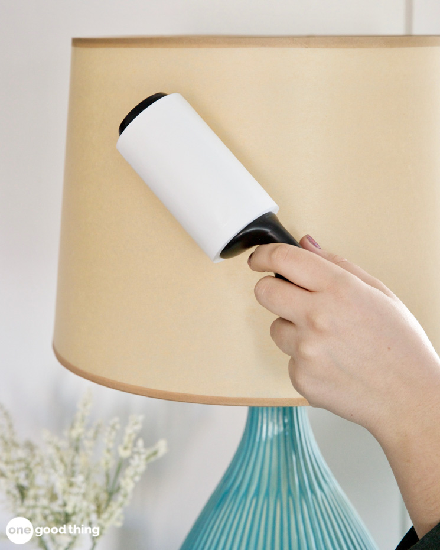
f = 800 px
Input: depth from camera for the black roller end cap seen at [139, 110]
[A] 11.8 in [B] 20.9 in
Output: [B]
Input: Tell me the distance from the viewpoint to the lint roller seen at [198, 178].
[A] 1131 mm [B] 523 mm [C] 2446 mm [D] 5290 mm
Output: [B]
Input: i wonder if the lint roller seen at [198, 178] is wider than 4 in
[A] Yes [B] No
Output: [B]
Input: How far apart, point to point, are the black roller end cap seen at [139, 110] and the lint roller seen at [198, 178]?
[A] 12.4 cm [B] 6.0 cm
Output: [B]
